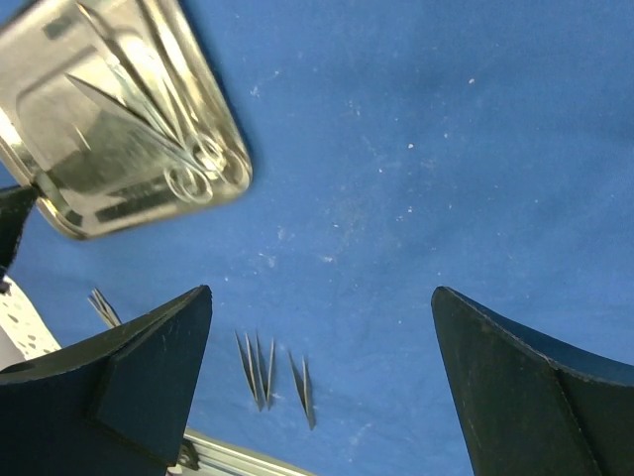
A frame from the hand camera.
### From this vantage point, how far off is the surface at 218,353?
It's roughly 0.406m from the lens.

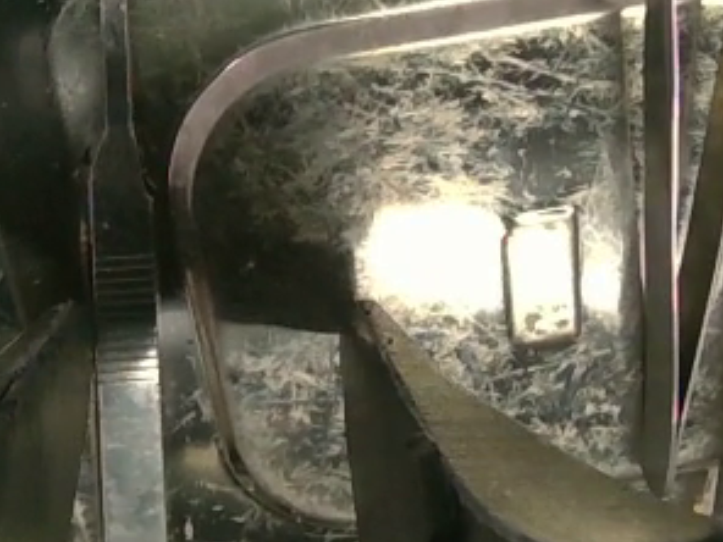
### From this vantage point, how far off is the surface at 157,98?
It's roughly 0.135m from the lens.

